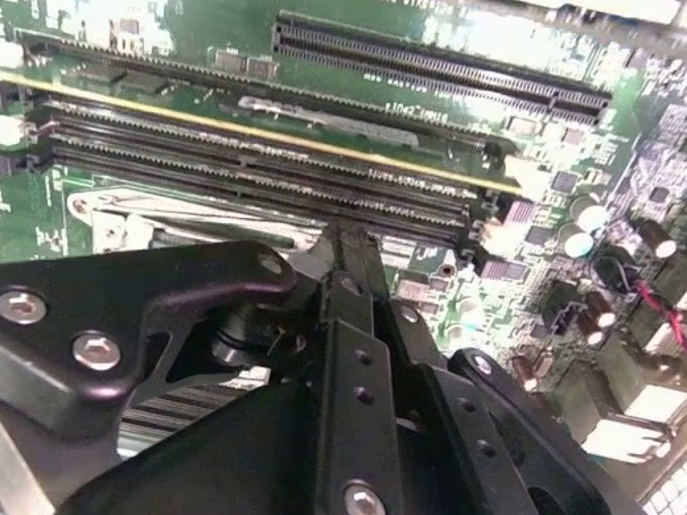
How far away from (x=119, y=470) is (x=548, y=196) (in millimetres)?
148

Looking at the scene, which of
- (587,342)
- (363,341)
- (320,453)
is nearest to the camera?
(320,453)

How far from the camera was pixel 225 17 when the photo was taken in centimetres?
14.3

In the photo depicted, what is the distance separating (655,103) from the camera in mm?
152

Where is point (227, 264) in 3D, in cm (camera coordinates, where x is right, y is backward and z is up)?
(-2.3, -10.1, -0.1)

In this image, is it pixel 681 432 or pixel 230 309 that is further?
pixel 681 432

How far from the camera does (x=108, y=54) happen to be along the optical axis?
146 millimetres

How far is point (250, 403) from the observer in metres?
0.08

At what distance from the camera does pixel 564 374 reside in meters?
0.20

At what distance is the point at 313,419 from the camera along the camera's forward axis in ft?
0.25

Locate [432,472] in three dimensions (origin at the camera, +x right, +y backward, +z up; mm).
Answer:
(14, -84, -35)

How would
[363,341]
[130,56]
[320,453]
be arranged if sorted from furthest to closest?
[130,56] > [363,341] > [320,453]

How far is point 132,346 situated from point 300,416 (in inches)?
1.10

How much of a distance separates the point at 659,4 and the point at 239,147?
115 millimetres

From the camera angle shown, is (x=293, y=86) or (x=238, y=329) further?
(x=293, y=86)

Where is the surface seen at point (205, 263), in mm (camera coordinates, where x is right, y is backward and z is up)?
(-26, -98, -1)

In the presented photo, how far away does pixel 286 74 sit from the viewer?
5.95 inches

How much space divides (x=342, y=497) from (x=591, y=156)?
0.14 meters

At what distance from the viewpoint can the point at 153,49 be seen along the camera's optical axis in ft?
0.49

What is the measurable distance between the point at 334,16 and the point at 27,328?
0.373 feet

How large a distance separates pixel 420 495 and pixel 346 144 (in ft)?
0.27

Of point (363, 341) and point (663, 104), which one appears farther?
point (663, 104)

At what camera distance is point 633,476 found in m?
0.19
